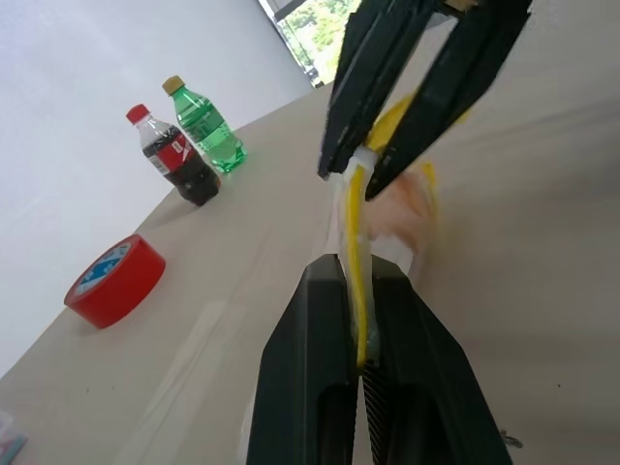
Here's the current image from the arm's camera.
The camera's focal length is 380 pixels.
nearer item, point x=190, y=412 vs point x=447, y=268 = point x=447, y=268
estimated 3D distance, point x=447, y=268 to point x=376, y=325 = 14.5 cm
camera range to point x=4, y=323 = 63.6 cm
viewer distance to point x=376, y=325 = 6.7 cm
